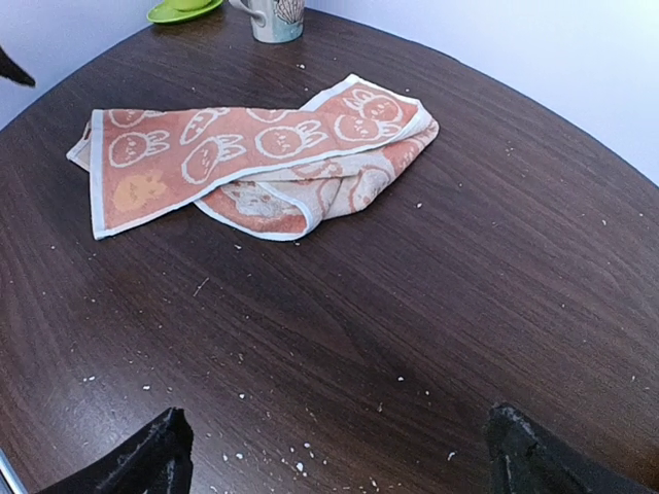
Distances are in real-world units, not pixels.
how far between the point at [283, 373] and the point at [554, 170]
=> 35.5 cm
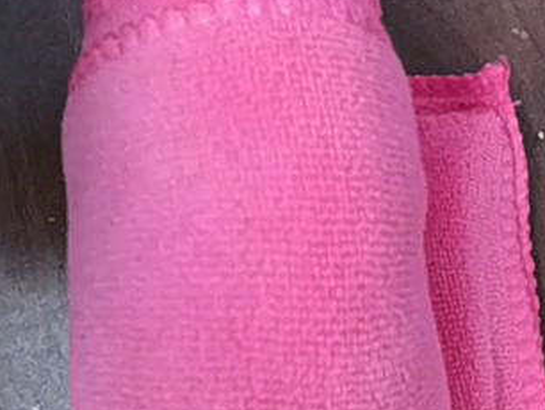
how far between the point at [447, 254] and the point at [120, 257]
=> 6.8 cm
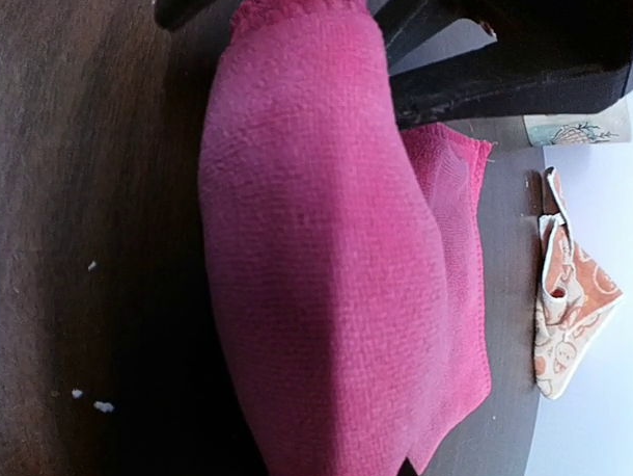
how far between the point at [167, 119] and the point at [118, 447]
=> 8.0 cm
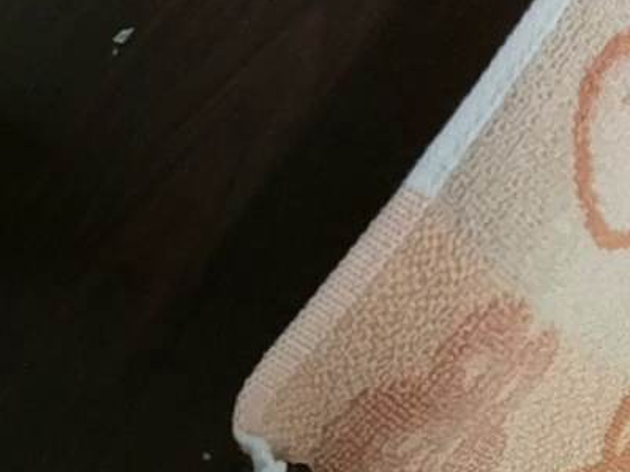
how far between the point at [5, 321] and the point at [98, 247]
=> 5.1 cm
